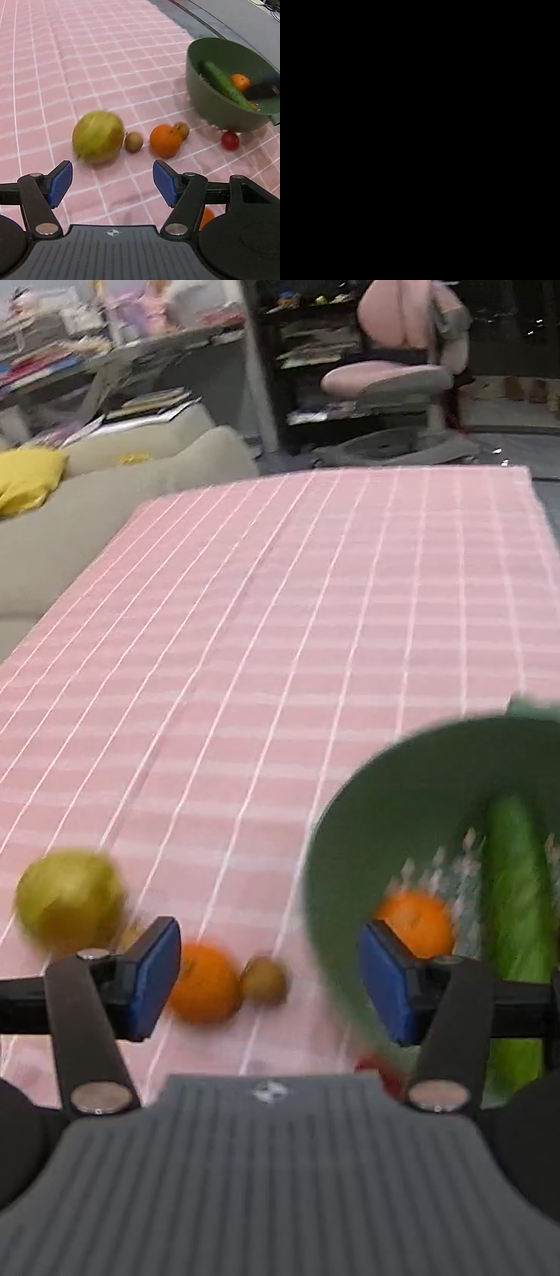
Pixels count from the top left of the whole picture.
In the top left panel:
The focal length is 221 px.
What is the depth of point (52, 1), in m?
0.66
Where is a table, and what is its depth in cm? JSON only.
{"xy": [52, 48], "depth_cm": 46.6}
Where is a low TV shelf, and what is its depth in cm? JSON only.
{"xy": [244, 1], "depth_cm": 129.4}
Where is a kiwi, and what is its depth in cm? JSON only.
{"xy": [133, 142], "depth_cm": 29.4}
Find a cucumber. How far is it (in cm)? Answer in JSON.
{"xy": [226, 85], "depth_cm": 35.2}
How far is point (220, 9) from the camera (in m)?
1.57
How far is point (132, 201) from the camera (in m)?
0.26
